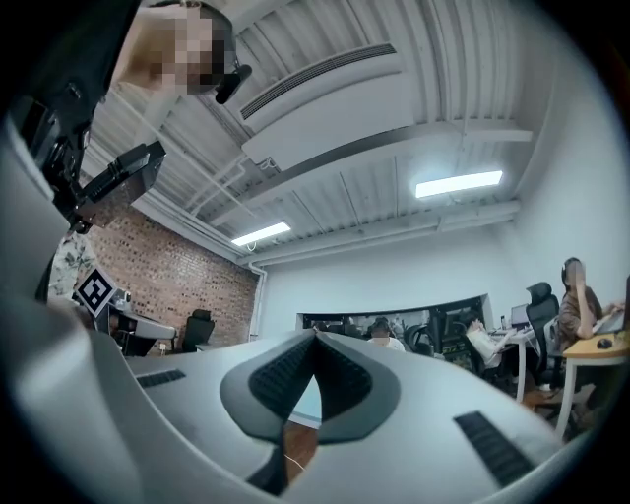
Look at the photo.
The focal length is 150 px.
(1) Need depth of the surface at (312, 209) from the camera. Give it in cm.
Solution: Around 235.1 centimeters
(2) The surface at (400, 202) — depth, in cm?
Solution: Around 209.1 centimeters
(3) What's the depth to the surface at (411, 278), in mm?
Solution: Around 2189 millimeters
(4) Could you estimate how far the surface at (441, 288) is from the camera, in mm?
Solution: Around 1893 millimeters
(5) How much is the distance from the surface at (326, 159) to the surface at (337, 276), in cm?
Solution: Around 205.6 centimeters
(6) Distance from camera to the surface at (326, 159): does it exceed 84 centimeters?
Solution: Yes
